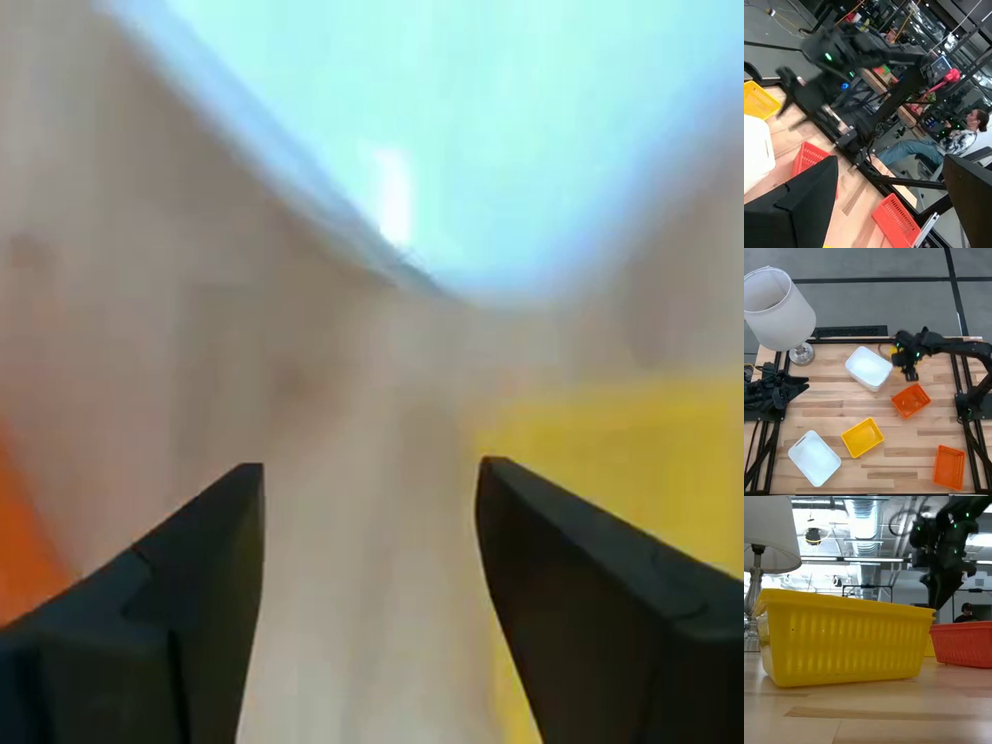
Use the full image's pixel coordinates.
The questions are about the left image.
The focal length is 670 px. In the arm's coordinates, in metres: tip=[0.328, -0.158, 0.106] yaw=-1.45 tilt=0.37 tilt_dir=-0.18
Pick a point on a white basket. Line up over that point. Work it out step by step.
White basket: at (505, 125)
Spot straight below the gripper: (295, 425)
Gap right in the image ≈ 0.072 m
Gap up in the image ≈ 0.104 m
Image right, in the arm's axes = (cos(yaw), sin(yaw)) = (cos(-1.45), sin(-1.45)) = (0.121, -0.993)
Image up, in the arm's axes = (-sin(yaw), cos(yaw)) = (0.993, 0.121)
Move = gap right × image right + gap up × image up = 0.072 × (0.121, -0.993) + 0.104 × (0.993, 0.121) = (0.112, -0.059) m
New position = tip + move = (0.328, -0.158) + (0.112, -0.059) = (0.440, -0.217) m
Distance to move = √(0.112² + (-0.059)²) = 0.127 m
Lined up already (within 0.02 m)? 0.127 ≥ 0.02, so no
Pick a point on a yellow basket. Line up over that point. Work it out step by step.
Yellow basket: at (731, 515)
Spot straight below the gripper: (295, 425)
Gap right in the image ≈ 0.162 m
Gap up in the image ≈ -0.034 m
Image right, in the arm's axes = (cos(yaw), sin(yaw)) = (cos(-1.45), sin(-1.45)) = (0.121, -0.993)
Image up, in the arm's axes = (-sin(yaw), cos(yaw)) = (0.993, 0.121)
Move = gap right × image right + gap up × image up = 0.162 × (0.121, -0.993) + (-0.034) × (0.993, 0.121) = (-0.014, -0.165) m
New position = tip + move = (0.328, -0.158) + (-0.014, -0.165) = (0.314, -0.323) m
Distance to move = √((-0.014)² + (-0.165)²) = 0.166 m
Lined up already (within 0.02 m)? 0.166 ≥ 0.02, so no
